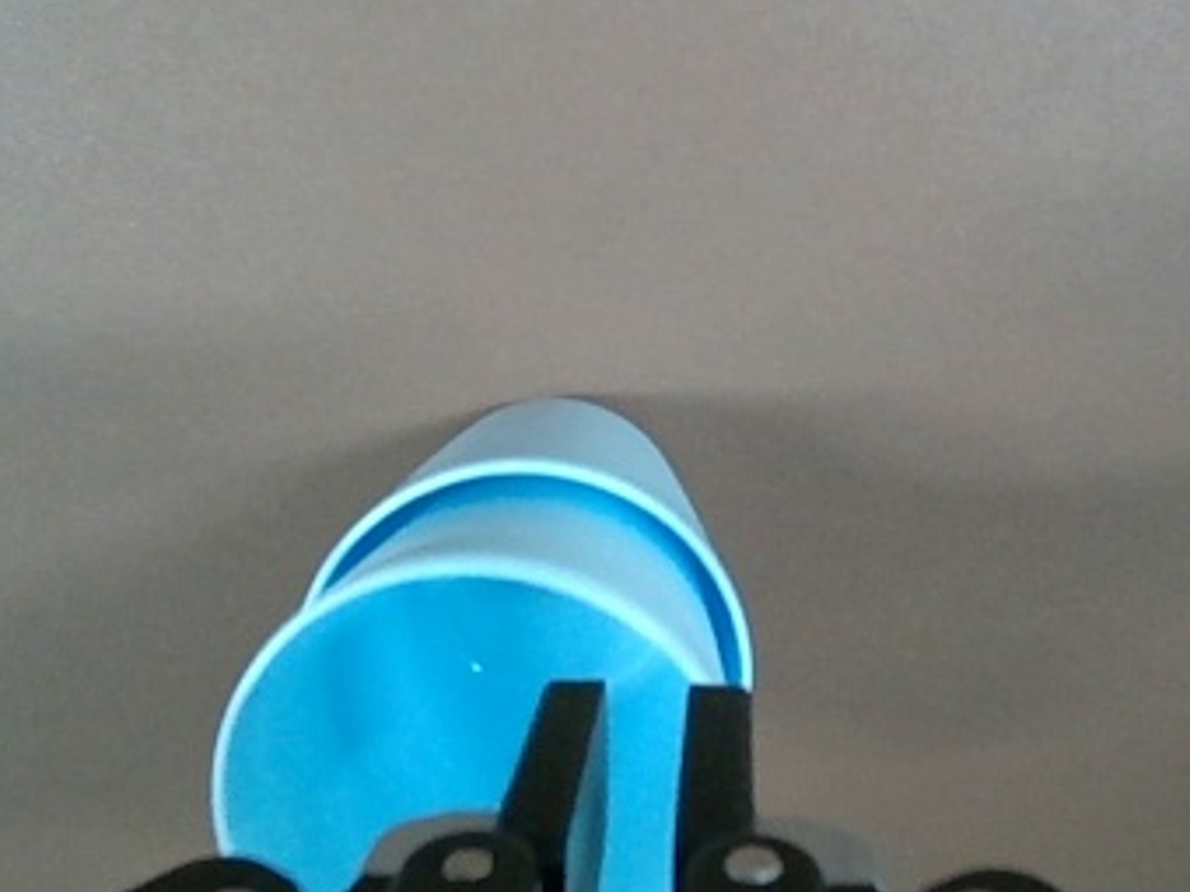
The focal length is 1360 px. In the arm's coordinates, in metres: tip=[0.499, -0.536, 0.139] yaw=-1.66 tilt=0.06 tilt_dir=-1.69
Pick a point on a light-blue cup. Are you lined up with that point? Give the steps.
Light-blue cup: pixel (544, 550)
Spot straight below the gripper: (645, 519)
Gap right in the image ≈ -0.013 m
Gap up in the image ≈ 0.028 m (measured parallel to the ground, though from here the point appears below the landing spot)
Image right, in the arm's axes = (cos(yaw), sin(yaw)) = (cos(-1.66), sin(-1.66)) = (-0.089, -0.996)
Image up, in the arm's axes = (-sin(yaw), cos(yaw)) = (0.996, -0.089)
Move = gap right × image right + gap up × image up = -0.013 × (-0.089, -0.996) + 0.028 × (0.996, -0.089) = (0.029, 0.010) m
New position = tip + move = (0.499, -0.536) + (0.029, 0.010) = (0.528, -0.526) m
Length of the move = √(0.029² + 0.010²) = 0.031 m
Lined up (within 0.02 m)? 0.031 ≥ 0.02, so no
